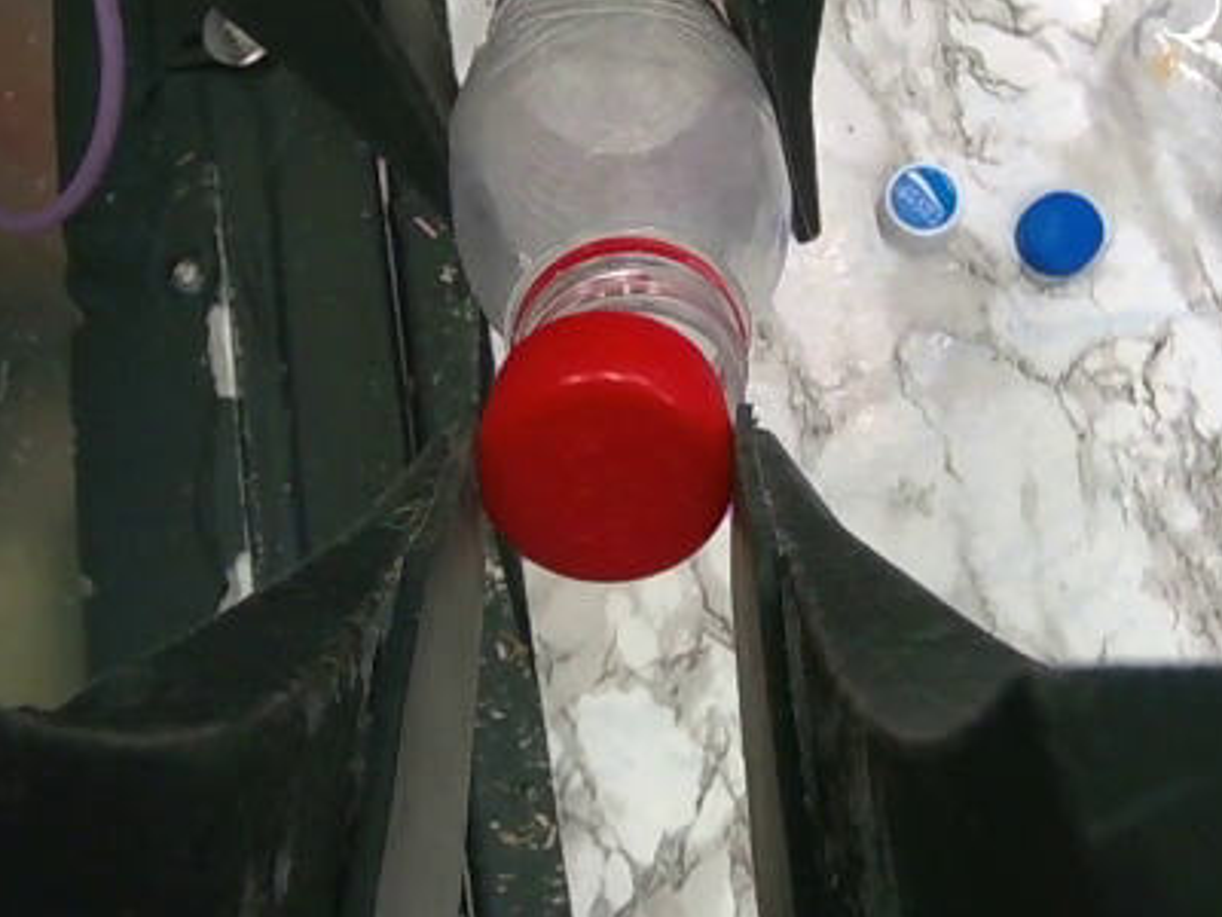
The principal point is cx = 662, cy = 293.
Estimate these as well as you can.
Input: From the gripper camera's point of view, where exactly is the bottle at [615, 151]? Please answer with x, y, z in mm using the axes x right, y down, z forward.
Output: -7, -21, 181
